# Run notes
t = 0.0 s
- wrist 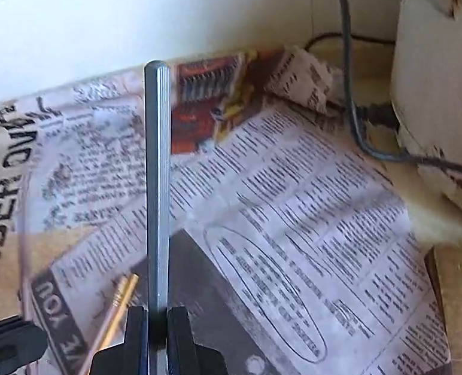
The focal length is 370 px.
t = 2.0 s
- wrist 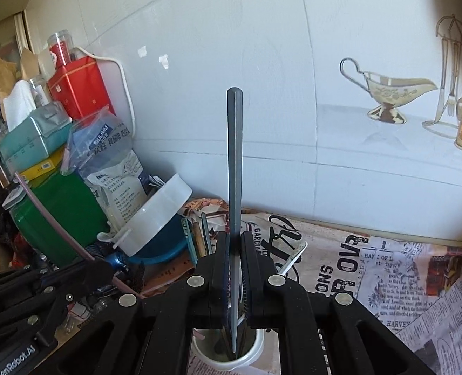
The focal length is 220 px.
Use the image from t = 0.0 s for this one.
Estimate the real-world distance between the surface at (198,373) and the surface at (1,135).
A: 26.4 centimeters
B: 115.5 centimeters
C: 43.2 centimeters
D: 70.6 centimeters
C: 43.2 centimeters
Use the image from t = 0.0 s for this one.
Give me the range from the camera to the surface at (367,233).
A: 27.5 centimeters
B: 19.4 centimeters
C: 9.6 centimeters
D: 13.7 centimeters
A: 27.5 centimeters
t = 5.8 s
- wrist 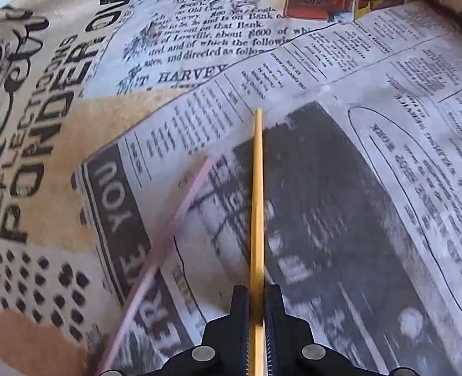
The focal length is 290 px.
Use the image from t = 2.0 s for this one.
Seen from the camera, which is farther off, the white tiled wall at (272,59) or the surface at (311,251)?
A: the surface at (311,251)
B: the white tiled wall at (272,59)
A: the surface at (311,251)
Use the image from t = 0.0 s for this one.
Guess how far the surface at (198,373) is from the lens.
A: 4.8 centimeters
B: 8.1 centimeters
B: 8.1 centimeters
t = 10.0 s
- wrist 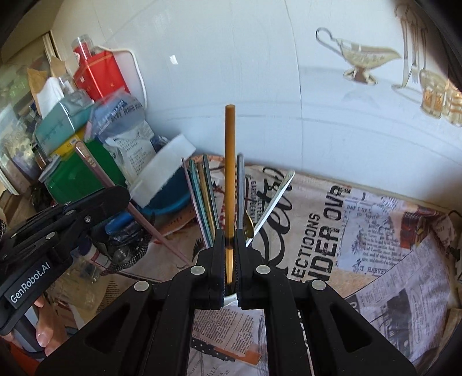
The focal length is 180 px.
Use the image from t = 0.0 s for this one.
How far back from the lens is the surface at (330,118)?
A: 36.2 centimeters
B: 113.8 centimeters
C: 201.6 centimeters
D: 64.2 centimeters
A: 36.2 centimeters
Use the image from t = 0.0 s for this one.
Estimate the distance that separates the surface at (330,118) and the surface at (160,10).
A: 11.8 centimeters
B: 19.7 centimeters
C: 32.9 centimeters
B: 19.7 centimeters
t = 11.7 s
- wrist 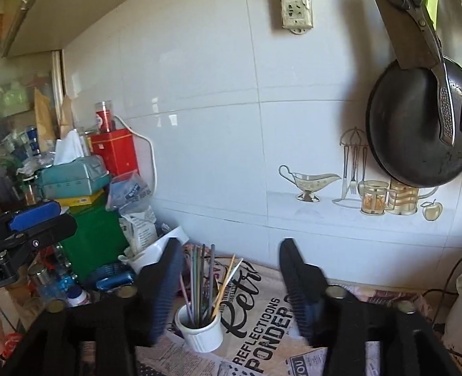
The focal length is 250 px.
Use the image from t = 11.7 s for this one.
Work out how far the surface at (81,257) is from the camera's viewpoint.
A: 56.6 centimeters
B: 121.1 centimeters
A: 56.6 centimeters
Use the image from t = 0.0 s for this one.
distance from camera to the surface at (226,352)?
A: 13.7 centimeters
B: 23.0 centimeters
B: 23.0 centimeters
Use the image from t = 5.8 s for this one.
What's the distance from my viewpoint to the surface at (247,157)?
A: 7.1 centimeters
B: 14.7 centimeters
B: 14.7 centimeters
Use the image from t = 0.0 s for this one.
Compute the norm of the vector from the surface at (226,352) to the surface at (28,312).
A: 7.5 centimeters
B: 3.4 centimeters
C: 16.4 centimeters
C: 16.4 centimeters
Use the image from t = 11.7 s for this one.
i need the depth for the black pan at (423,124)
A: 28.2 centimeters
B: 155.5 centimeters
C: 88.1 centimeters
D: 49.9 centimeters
A: 28.2 centimeters
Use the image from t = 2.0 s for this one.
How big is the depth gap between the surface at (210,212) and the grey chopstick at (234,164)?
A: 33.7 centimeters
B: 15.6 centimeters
A: 33.7 centimeters
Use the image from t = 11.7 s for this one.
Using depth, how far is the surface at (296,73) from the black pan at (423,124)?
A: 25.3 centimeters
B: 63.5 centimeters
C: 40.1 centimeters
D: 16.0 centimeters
A: 25.3 centimeters
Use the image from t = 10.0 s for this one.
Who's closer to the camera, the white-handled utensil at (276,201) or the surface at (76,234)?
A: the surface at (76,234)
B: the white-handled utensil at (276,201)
A: the surface at (76,234)
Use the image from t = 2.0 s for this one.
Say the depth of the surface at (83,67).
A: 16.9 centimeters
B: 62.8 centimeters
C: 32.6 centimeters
C: 32.6 centimeters
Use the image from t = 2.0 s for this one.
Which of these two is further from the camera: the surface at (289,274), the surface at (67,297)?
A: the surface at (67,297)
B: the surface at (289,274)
B: the surface at (289,274)
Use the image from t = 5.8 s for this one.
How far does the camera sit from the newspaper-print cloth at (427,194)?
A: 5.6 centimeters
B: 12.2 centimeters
B: 12.2 centimeters
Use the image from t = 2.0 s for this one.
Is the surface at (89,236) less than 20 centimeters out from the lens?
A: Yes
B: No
B: No
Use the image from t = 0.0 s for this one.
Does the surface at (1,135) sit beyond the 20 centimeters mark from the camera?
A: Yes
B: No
A: Yes
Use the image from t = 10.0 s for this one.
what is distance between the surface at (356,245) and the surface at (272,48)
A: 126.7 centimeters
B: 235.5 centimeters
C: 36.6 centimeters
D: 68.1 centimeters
C: 36.6 centimeters
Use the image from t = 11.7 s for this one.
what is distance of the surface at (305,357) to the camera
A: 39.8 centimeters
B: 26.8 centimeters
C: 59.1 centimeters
A: 39.8 centimeters
